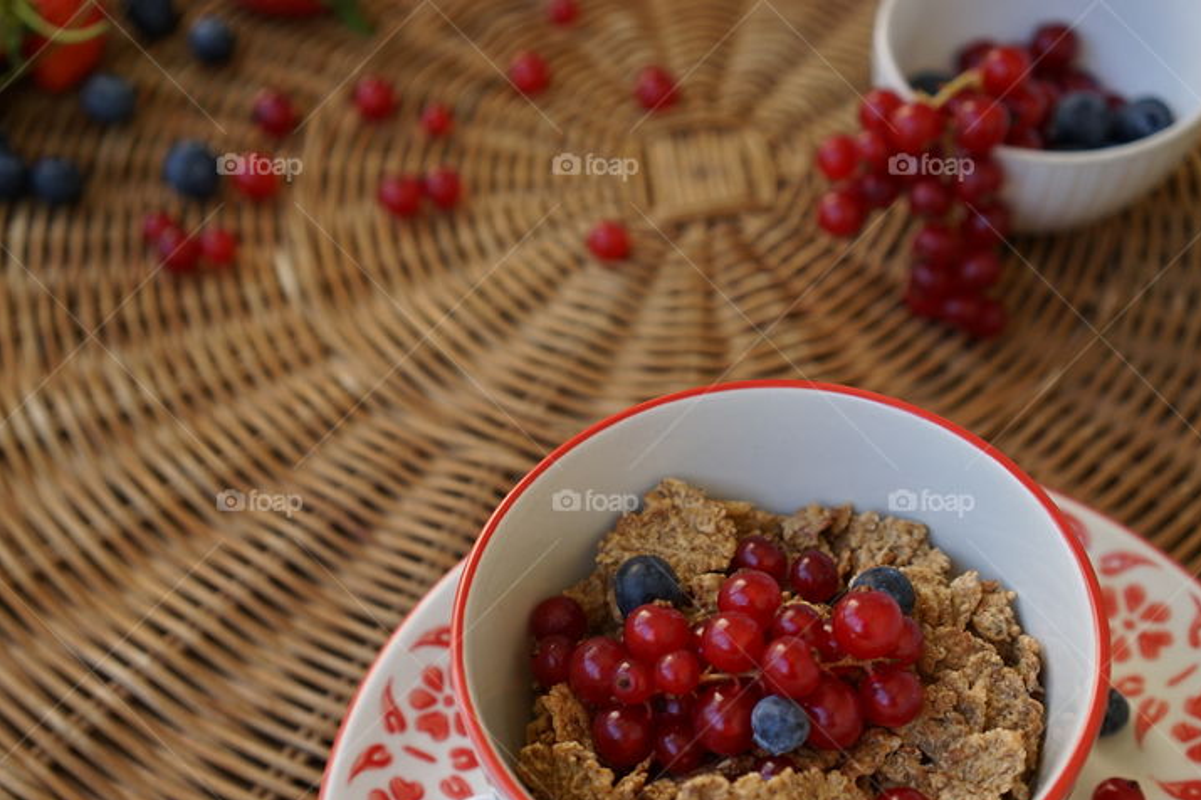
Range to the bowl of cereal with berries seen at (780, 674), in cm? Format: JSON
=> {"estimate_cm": 40.1}
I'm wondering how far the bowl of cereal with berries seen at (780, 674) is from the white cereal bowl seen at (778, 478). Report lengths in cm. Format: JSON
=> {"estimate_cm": 6.9}
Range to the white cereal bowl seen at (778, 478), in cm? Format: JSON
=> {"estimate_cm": 45.6}
